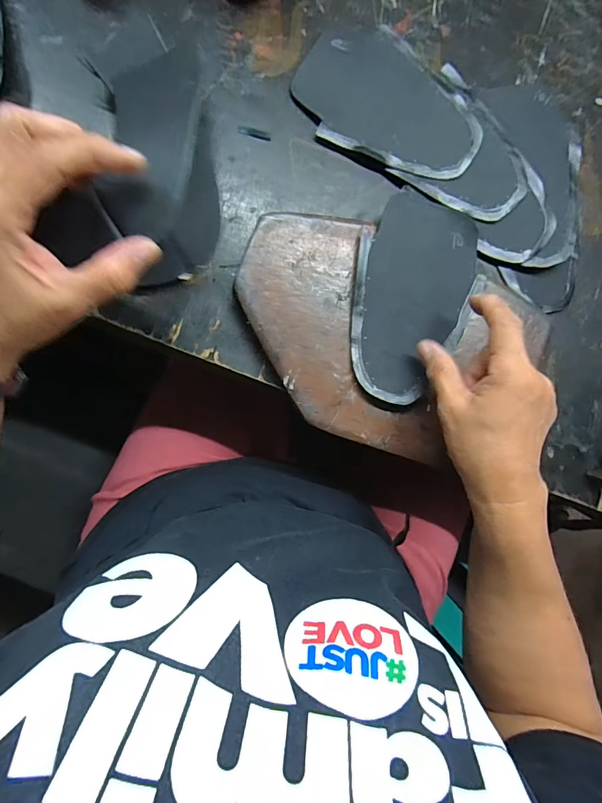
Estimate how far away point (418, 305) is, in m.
0.34
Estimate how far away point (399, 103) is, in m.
0.35
